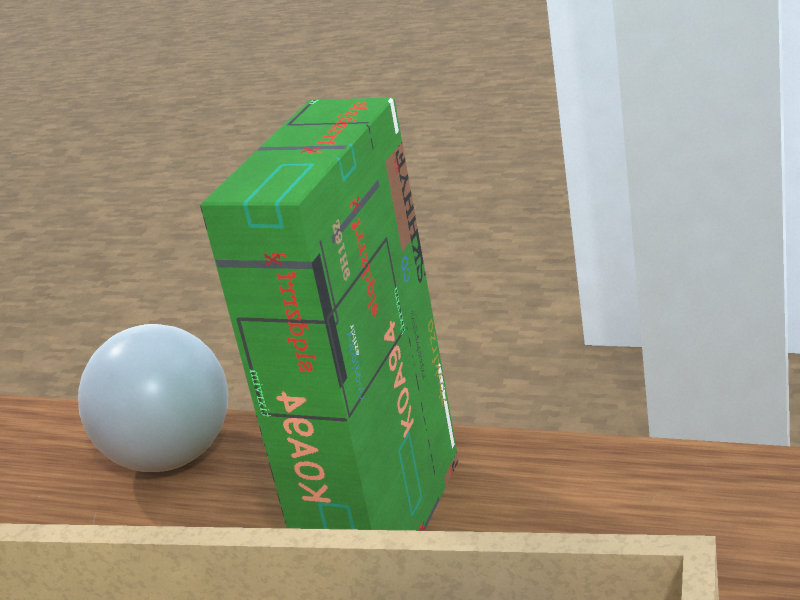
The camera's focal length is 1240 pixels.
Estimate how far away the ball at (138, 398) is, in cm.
54.1
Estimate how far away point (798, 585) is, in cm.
44.2
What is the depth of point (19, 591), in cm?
42.8
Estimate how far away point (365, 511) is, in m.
0.446
